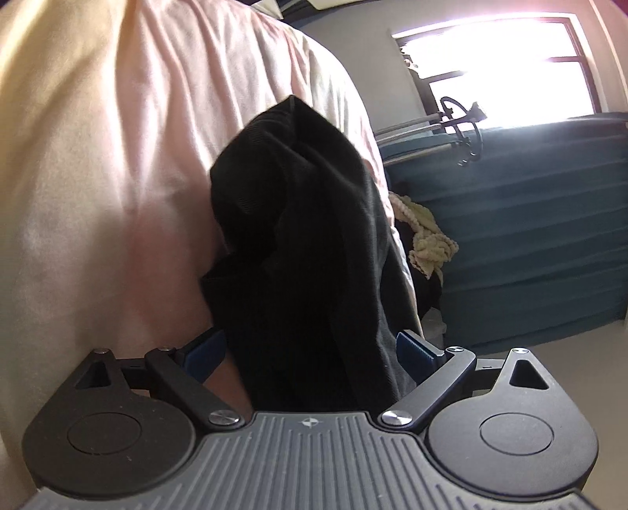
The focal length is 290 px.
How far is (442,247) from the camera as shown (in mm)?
1524

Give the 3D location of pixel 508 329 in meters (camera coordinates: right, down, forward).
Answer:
(1.537, 0.520, 1.860)

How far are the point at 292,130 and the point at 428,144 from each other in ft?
4.710

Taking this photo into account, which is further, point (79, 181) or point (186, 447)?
point (79, 181)

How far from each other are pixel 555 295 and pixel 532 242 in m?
0.511

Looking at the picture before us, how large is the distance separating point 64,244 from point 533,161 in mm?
1976

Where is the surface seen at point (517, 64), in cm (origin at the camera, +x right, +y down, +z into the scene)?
(131.2, -124.9, 118.0)

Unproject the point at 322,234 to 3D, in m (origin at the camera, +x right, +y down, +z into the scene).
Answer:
(0.006, -0.012, 0.129)

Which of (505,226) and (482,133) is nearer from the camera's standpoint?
(482,133)

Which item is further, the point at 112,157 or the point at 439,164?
the point at 439,164

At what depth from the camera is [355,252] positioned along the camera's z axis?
4.90 inches

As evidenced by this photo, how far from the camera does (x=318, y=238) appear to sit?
0.129 m

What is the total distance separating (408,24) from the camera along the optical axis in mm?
1267

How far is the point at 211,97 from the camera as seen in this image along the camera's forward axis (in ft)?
0.618

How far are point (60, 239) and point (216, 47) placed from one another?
0.195 m

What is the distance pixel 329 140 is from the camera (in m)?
0.133

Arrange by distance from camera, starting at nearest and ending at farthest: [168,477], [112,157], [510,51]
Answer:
[168,477] < [112,157] < [510,51]

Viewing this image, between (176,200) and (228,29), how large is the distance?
0.631 ft

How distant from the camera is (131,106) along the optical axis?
0.410ft

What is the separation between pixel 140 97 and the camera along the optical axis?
5.09 inches

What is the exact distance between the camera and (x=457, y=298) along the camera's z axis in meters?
1.904

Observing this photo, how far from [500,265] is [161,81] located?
2.062 meters

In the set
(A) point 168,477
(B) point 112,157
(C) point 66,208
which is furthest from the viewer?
(B) point 112,157
